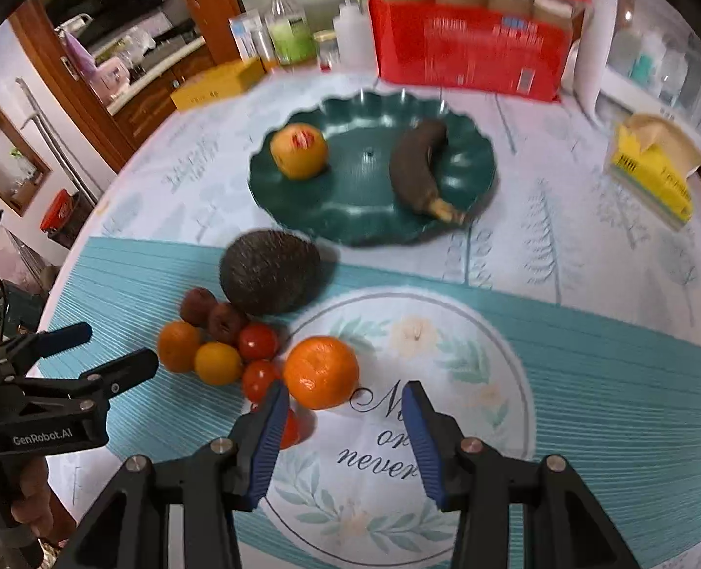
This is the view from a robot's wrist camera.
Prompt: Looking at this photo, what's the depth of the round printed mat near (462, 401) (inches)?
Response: 6.8

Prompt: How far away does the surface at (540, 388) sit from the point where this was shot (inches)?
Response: 6.6

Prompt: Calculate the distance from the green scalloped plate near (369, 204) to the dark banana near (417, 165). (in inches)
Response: 2.2

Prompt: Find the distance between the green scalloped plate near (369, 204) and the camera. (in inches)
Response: 10.0

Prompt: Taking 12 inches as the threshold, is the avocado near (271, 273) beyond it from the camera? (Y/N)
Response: N

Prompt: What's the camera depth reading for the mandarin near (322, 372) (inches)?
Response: 6.4

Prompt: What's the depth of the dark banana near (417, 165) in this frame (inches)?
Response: 8.9

